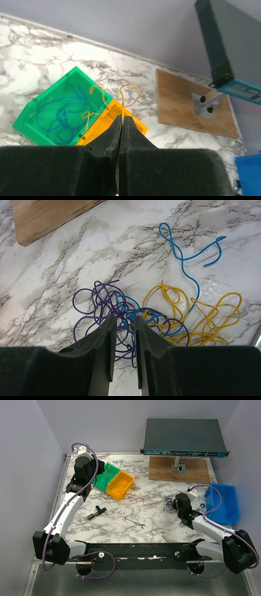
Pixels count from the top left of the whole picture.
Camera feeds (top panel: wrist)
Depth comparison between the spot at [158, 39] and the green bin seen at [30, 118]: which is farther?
The spot at [158, 39] is further.
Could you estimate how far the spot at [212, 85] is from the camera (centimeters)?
Depth: 30.8cm.
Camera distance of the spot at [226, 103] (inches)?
Estimated at 30.8in.
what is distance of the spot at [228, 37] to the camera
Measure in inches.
Roughly 13.5in.
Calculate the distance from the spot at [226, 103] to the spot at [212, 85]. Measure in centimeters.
Around 57.2cm, point to point.
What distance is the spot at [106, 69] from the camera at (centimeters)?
Its depth is about 52.5cm.
